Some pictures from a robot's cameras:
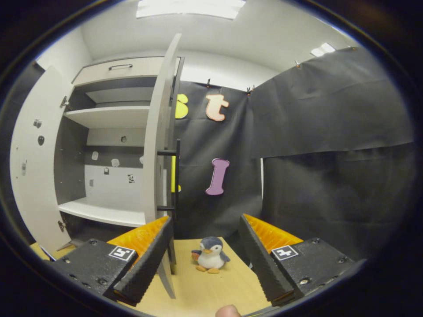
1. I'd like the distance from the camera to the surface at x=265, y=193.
The surface at x=265, y=193 sits 1.035 m from the camera.
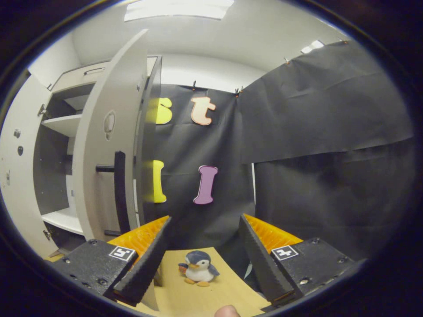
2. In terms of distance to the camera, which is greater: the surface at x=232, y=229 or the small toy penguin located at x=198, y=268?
Between the small toy penguin located at x=198, y=268 and the surface at x=232, y=229, the one that lies farther from the camera is the surface at x=232, y=229.
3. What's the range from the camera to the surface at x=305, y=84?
From the lens, the surface at x=305, y=84 is about 0.531 m away.
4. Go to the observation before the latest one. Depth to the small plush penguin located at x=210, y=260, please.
The small plush penguin located at x=210, y=260 appears at a camera distance of 0.502 m.
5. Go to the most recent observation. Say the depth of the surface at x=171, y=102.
Relative to the camera, the surface at x=171, y=102 sits at a depth of 1.000 m.
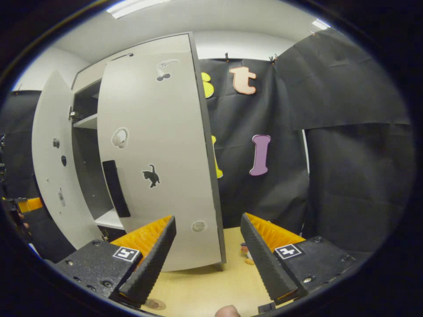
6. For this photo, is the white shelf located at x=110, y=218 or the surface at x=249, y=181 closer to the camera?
Of the white shelf located at x=110, y=218 and the surface at x=249, y=181, the camera is closer to the white shelf located at x=110, y=218.
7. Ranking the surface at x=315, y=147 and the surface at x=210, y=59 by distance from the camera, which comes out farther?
Between the surface at x=210, y=59 and the surface at x=315, y=147, the one that lies farther from the camera is the surface at x=210, y=59.
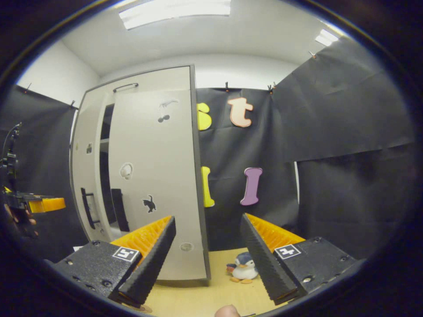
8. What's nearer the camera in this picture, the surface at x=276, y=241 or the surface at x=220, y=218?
Looking at the surface at x=276, y=241 and the surface at x=220, y=218, the camera sits closer to the surface at x=276, y=241.
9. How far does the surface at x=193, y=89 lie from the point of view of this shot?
The z-distance from the camera to the surface at x=193, y=89 is 0.429 m.
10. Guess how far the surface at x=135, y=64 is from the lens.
From the lens, the surface at x=135, y=64 is about 1.229 m away.
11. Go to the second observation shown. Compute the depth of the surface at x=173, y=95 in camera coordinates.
The surface at x=173, y=95 has a depth from the camera of 1.017 m.
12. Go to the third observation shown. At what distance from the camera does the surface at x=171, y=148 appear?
The surface at x=171, y=148 appears at a camera distance of 0.328 m.
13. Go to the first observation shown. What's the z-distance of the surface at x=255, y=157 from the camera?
The photo places the surface at x=255, y=157 at a depth of 1.122 m.
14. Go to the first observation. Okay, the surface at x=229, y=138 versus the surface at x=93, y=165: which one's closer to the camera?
For the surface at x=229, y=138 versus the surface at x=93, y=165, closer to the camera is the surface at x=93, y=165.
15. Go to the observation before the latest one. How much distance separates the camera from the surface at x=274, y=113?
The surface at x=274, y=113 sits 0.949 m from the camera.
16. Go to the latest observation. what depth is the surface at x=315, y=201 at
The surface at x=315, y=201 sits 0.682 m from the camera.
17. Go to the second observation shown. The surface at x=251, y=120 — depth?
The distance between the lens and the surface at x=251, y=120 is 1.024 m.
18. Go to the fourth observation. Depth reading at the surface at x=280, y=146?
In camera coordinates, the surface at x=280, y=146 has a depth of 1.044 m.
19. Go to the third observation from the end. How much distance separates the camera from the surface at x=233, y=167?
Looking through the camera, the surface at x=233, y=167 is about 1.099 m away.
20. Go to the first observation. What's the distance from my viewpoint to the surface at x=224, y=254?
The camera is separated from the surface at x=224, y=254 by 0.553 m.
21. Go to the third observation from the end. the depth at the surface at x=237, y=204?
The range from the camera to the surface at x=237, y=204 is 1.059 m.
